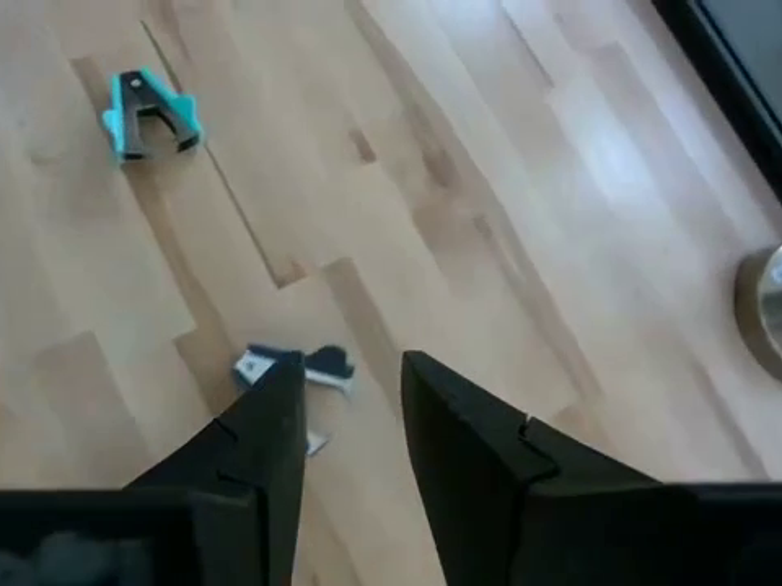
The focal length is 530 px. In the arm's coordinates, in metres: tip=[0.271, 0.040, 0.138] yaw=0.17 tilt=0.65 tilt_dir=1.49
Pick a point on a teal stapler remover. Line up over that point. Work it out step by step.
Teal stapler remover: pixel (145, 98)
Going straight down, the gripper lands at: (275, 409)
Error right in the image ≈ -0.072 m
Error up in the image ≈ 0.150 m
Image right, in the arm's axes = (cos(yaw), sin(yaw)) = (cos(0.17), sin(0.17)) = (0.986, 0.169)
Image up, in the arm's axes = (-sin(yaw), cos(yaw)) = (-0.169, 0.986)
Move = error right * image right + error up * image up = -0.072 * (0.986, 0.169) + 0.150 * (-0.169, 0.986) = (-0.096, 0.136) m
New position = tip + move = (0.271, 0.040) + (-0.096, 0.136) = (0.175, 0.176) m
Length of the move = sqrt((-0.096)^2 + 0.136^2) = 0.166 m
Lined up before the move (within 0.02 m)? 0.166 >= 0.02, so no
